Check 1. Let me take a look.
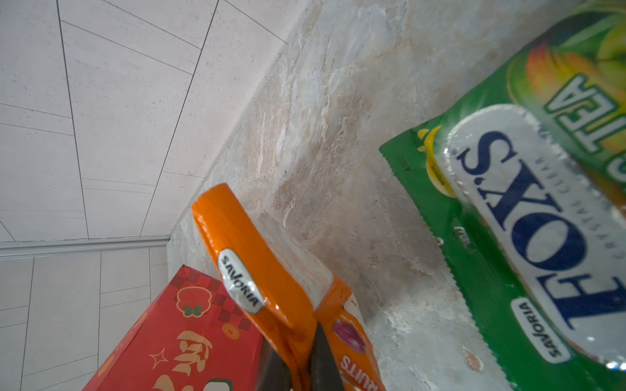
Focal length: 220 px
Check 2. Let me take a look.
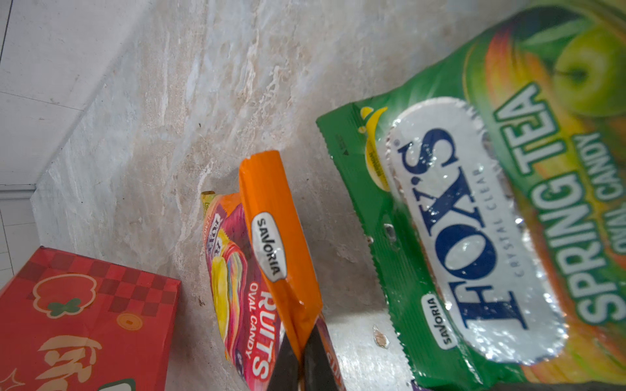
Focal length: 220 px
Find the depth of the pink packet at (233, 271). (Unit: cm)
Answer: 11.6 centimeters.
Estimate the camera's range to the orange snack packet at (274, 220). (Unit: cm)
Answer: 7.9 centimeters.
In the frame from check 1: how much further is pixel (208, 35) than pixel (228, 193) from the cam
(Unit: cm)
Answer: 15.9 centimeters.
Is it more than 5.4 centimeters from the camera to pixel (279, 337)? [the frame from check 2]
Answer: Yes.
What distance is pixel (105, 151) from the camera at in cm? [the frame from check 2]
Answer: 29.6 centimeters.
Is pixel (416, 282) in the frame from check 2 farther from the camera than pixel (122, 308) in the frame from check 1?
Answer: No.
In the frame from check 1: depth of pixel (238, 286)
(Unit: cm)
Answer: 7.6 centimeters.
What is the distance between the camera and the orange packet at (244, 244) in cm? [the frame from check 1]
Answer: 8.1 centimeters.
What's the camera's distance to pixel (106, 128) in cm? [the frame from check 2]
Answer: 28.8 centimeters.
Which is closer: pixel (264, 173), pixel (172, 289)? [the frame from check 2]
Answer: Pixel (264, 173).
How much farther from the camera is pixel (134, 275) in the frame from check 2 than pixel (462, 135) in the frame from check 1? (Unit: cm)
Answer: 10.2 centimeters.
